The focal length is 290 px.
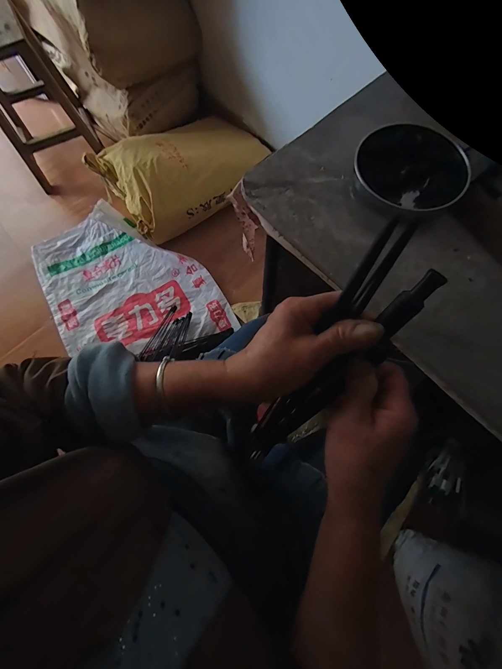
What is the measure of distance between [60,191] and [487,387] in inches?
73.10

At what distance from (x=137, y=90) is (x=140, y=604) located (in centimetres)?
166.5

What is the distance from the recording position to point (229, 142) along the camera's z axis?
123.3 centimetres

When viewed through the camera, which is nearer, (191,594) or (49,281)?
(191,594)

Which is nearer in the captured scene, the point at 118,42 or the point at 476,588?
the point at 476,588

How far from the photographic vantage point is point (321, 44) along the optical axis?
1338 millimetres

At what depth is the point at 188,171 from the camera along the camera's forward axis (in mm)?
1162

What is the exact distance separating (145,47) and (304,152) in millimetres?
1193

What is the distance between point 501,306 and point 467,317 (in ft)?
0.150

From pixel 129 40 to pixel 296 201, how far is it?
48.22 inches

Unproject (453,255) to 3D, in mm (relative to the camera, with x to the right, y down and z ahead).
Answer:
(257, -100, 366)

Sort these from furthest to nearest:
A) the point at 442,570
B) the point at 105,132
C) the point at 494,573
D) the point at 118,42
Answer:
the point at 105,132 → the point at 118,42 → the point at 442,570 → the point at 494,573

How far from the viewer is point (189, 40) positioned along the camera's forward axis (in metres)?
1.199

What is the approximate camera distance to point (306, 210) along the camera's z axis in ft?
1.264

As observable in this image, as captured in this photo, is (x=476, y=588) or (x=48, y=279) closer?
(x=476, y=588)

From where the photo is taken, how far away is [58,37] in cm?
135.1

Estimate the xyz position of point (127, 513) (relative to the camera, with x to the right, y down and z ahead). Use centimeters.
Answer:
(-8.5, 12.4, 20.0)

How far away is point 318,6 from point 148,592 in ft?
6.353

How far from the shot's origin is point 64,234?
4.300 ft

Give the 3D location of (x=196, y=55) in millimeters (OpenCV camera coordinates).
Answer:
(-242, -1232, 1278)

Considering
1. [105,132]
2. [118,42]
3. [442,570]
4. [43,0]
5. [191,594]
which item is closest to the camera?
[191,594]

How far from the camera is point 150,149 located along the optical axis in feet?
3.749

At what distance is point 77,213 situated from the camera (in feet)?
4.562
